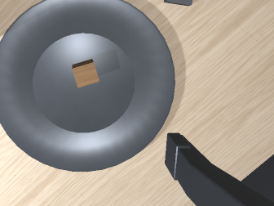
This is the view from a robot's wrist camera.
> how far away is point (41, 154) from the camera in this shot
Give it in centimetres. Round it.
The depth is 35 cm.
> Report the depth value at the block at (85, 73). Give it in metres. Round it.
Approximately 0.31 m.
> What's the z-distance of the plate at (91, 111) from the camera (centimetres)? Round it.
Roughly 36 cm.
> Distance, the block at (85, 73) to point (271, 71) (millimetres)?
approx 293 mm
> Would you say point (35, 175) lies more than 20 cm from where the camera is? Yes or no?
Yes.
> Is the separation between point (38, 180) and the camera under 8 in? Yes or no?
No.
